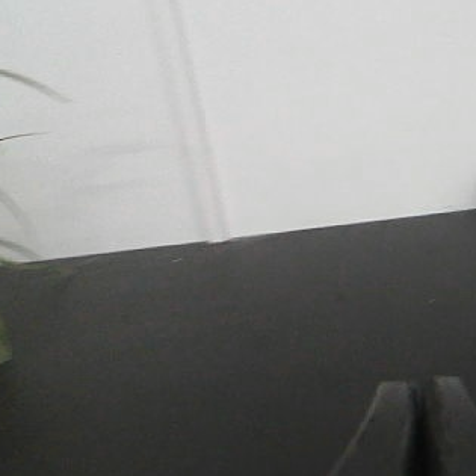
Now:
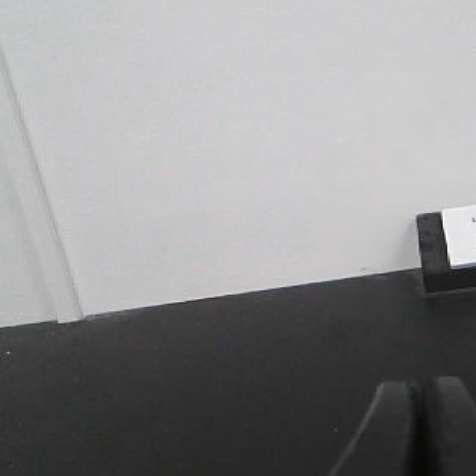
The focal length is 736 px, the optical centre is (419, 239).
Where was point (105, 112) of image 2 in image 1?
[252, 77]
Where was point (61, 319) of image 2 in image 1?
[211, 240]
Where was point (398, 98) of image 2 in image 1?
out of view
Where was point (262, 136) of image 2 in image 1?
[371, 97]
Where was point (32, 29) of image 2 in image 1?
[202, 12]
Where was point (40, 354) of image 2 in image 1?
[202, 260]
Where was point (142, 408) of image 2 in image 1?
[289, 290]
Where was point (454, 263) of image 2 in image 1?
out of view
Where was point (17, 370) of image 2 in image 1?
[188, 270]
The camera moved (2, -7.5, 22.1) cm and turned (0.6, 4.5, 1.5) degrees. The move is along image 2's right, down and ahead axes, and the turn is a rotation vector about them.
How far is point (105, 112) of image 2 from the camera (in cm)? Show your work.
Match in image 1: (252, 77)
Lens distortion: small
With the camera's turn undone = (252, 77) rotated by (-0.6, -4.5, -1.5) degrees = (186, 87)
Disparity in x = 186 − 105 = 81 px
Pixels from centre = 186 − 419 = -233 px
Depth = (focal length × move right − pixels from centre × move ahead) ÷ disparity = (736 × 2 − (-233) × 22.1) ÷ 81 = (1472 − (-5149.3)) ÷ 81 = 6621.3 ÷ 81 = 81.7 cm
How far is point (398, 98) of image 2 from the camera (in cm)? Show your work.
Match in image 1: out of view, so can't triangulate
Estimated depth ≈ 83.5 cm
